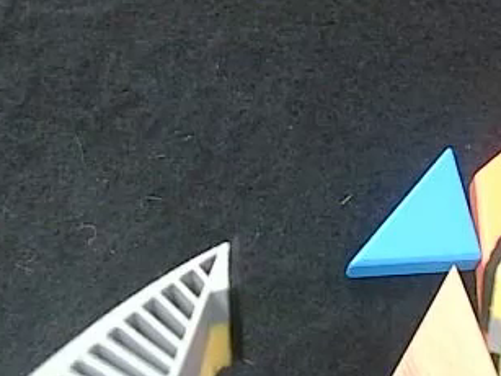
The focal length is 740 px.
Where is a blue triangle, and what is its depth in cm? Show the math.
Pixel: (428, 234)
Endpoints: (395, 208), (465, 269)
Apparent size = √((465 − 395)² + (269 − 208)²) = 93 px
Actual size ≈ 2.3 cm
Depth = focal length × actual size ÷ apparent size = 740 × 2.3 ÷ 93 = 18.3 cm
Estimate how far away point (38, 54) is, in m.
0.22
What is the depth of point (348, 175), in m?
0.21
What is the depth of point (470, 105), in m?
0.22
